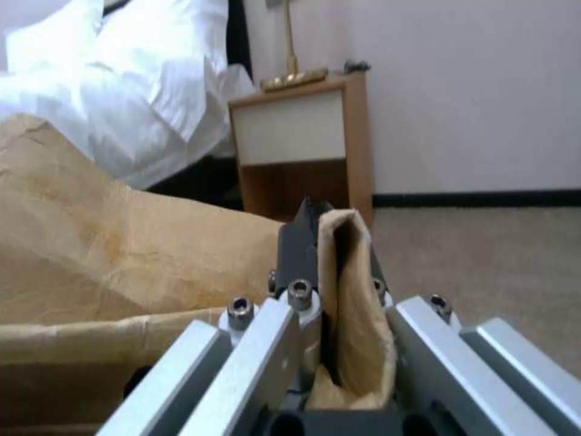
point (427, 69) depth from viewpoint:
105 centimetres
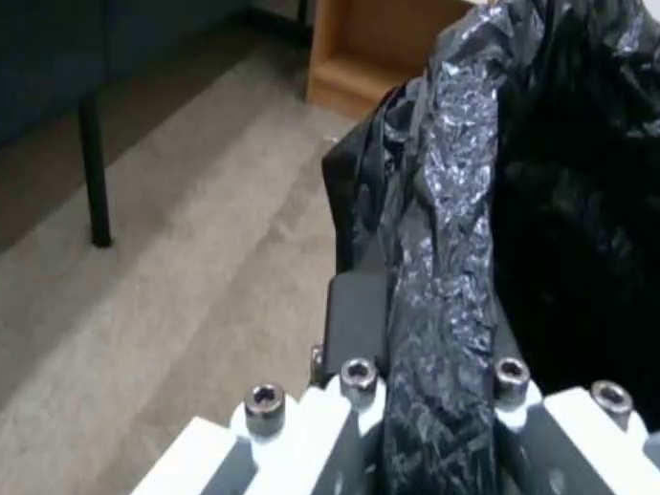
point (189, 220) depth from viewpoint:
79 centimetres
